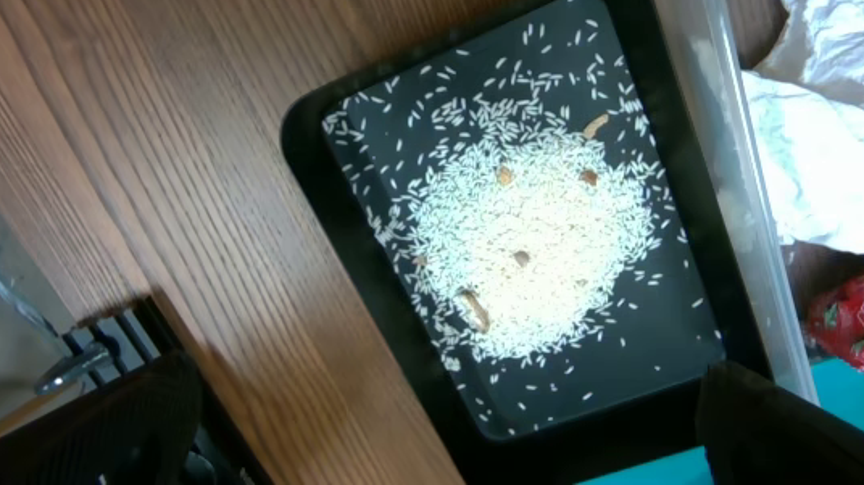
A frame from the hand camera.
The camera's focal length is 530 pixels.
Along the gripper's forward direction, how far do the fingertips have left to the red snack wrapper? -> 15.2 centimeters
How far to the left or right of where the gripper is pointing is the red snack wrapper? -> Right by 21.9 centimeters
